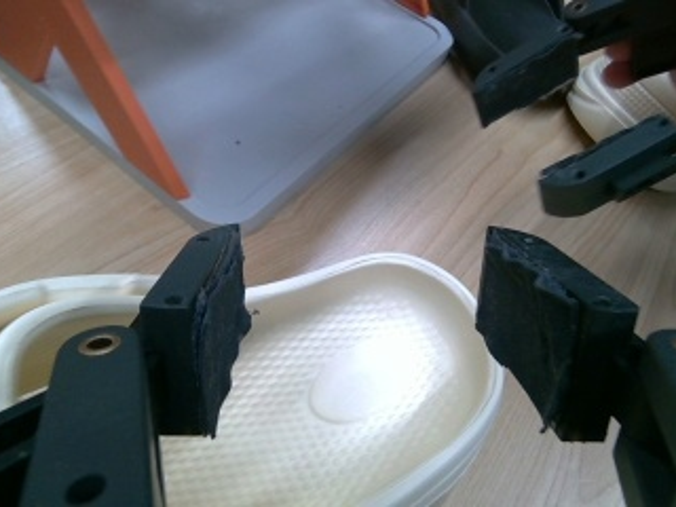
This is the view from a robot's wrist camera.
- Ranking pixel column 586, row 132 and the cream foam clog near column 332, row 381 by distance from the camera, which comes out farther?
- Pixel column 586, row 132
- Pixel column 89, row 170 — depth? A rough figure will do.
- About 22 centimetres
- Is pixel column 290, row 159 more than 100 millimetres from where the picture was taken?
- Yes
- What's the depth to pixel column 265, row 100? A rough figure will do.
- About 26 centimetres
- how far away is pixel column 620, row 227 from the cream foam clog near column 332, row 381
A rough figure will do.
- About 22 centimetres
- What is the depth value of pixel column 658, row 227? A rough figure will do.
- About 29 centimetres
